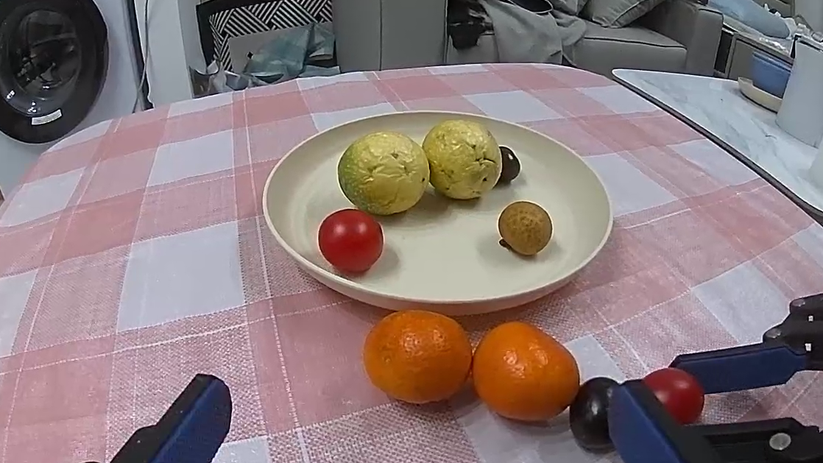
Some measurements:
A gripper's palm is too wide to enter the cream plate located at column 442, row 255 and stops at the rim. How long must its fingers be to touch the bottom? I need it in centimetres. 2.4
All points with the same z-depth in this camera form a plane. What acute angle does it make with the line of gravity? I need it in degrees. 37
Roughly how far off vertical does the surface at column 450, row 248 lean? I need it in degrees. 89
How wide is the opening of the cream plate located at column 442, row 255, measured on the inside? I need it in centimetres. 18.9
